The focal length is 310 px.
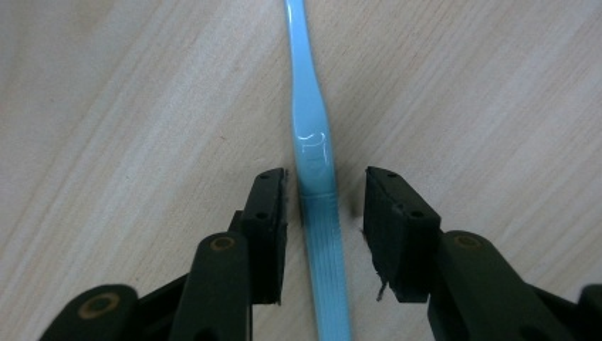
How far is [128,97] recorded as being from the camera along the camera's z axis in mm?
103

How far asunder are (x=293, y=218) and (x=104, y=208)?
6.8cm

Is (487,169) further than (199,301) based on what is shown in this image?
Yes

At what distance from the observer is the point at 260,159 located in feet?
0.356

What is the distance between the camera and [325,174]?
106 millimetres

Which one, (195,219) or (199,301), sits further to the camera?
(195,219)

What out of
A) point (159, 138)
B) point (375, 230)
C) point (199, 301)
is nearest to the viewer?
point (199, 301)

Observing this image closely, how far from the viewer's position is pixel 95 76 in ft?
0.331

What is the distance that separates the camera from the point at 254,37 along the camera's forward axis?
0.330 ft

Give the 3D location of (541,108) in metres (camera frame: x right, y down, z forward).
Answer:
(0.086, -0.022, 0.108)

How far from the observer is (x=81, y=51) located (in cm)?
9.9

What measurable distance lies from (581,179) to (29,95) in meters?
0.198

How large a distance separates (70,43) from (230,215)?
77 mm

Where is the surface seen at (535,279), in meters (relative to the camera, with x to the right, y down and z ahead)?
(0.094, 0.044, 0.121)

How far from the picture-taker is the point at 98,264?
0.114 meters

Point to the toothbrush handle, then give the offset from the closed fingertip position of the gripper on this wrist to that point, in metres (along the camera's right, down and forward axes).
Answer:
(313, 142), offset (-0.006, -0.016, -0.009)

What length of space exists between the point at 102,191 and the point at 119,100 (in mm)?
33

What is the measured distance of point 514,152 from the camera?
111 millimetres
